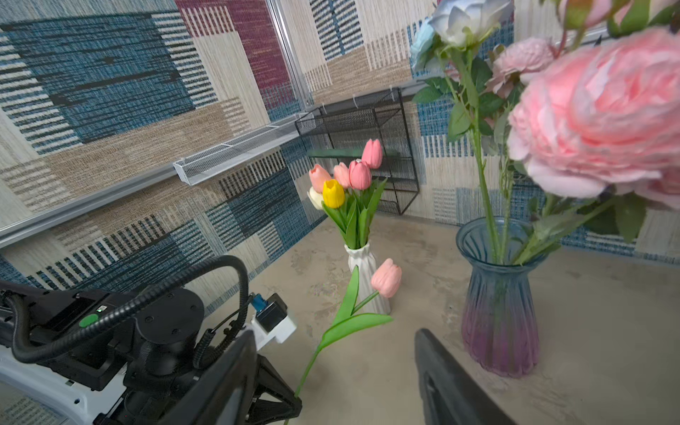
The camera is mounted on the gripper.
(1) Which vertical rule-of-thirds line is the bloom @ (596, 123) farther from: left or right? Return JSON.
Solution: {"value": "left"}
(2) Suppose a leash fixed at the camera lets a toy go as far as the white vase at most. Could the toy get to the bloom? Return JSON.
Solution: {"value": "yes"}
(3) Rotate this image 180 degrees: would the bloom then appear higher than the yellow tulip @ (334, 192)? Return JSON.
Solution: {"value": "no"}
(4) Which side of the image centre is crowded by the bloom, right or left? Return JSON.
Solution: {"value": "right"}
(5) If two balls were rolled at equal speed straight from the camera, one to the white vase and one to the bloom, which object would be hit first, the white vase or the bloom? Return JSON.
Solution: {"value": "the bloom"}
